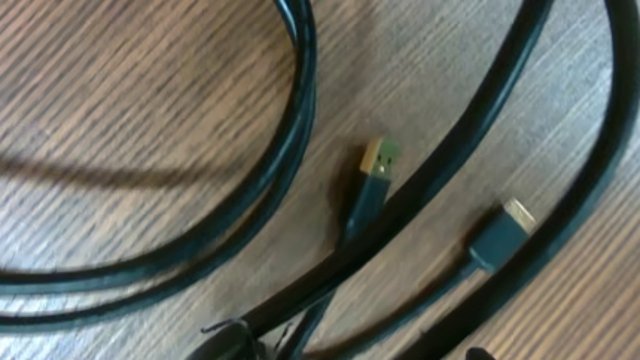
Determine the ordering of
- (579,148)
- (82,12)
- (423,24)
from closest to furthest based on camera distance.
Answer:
(82,12)
(423,24)
(579,148)

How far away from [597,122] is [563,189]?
30 millimetres

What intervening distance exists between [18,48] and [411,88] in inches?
4.48

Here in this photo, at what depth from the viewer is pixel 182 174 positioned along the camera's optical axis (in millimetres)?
153

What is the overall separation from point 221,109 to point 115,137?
31mm

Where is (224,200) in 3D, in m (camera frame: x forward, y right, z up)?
(0.155, -0.030, -0.006)

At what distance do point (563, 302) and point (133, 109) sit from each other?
0.591ft

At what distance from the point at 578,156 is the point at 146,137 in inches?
6.19

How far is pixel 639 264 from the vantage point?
0.201 m

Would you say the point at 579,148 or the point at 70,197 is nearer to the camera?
the point at 70,197

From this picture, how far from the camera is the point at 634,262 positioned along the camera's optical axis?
7.87 inches

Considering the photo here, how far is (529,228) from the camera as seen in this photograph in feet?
0.596

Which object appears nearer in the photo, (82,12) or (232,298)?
(82,12)

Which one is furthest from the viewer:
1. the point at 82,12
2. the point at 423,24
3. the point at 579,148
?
the point at 579,148

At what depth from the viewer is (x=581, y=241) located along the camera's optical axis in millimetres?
191

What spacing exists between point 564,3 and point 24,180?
0.609 ft

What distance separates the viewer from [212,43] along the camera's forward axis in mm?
148

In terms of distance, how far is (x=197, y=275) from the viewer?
15.6 centimetres

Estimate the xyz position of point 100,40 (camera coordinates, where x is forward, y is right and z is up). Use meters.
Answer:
(0.142, -0.060, 0.038)

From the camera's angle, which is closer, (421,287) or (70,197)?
(70,197)

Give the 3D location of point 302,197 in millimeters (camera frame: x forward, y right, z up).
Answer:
(162, -5, -6)

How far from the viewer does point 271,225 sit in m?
0.161

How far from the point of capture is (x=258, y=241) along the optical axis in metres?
0.161
